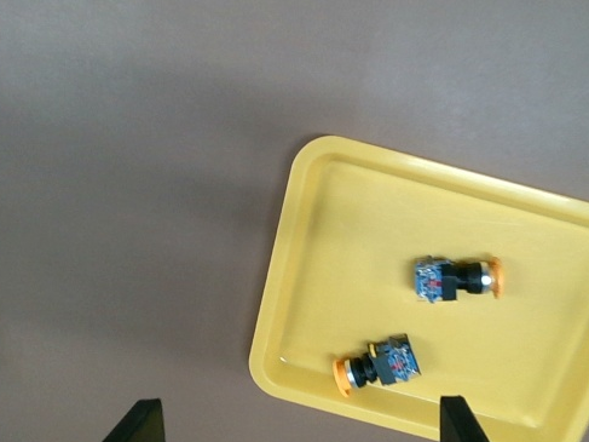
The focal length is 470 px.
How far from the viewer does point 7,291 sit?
52.0 cm

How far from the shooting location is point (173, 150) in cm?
45.1

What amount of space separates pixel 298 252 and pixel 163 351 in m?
0.19

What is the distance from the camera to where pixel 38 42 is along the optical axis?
449mm

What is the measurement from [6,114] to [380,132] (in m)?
0.36

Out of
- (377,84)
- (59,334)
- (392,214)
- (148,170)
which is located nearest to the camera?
(377,84)

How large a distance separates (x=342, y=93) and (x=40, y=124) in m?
0.29

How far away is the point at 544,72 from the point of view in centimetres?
37.7

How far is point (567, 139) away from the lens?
38.5 cm

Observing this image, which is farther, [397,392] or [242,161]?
[397,392]

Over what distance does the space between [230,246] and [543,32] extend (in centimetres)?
33.5

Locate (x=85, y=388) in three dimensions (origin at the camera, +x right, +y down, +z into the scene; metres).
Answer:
(-0.233, 0.187, 0.535)

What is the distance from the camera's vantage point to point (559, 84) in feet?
1.24

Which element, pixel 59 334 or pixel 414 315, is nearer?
pixel 414 315

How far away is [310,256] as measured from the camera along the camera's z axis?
0.45 m

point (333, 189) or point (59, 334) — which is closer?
point (333, 189)

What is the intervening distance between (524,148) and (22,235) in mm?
496

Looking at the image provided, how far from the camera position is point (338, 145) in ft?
1.30

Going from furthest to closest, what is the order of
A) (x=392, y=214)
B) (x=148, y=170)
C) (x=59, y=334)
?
(x=59, y=334) > (x=148, y=170) > (x=392, y=214)

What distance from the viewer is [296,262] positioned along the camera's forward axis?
0.45 m

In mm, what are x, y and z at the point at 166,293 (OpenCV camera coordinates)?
(-130, 75, 489)

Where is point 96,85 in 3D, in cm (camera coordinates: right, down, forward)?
(-18.2, -12.5, 44.9)

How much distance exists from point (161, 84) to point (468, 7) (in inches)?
10.82
